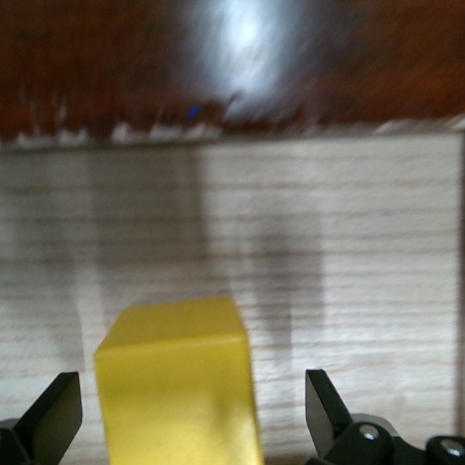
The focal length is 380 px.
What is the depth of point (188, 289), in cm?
16.5
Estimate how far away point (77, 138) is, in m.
0.073
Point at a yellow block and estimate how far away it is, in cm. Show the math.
Location: (173, 364)
Endpoints: (100, 402), (252, 383)
Apparent size = √((252 − 100)² + (402 − 383)²) = 153 px
True size ≈ 4.4 cm
Depth = focal length × true size / apparent size = 380 × 4.4 / 153 = 10.9 cm
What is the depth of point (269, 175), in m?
0.162
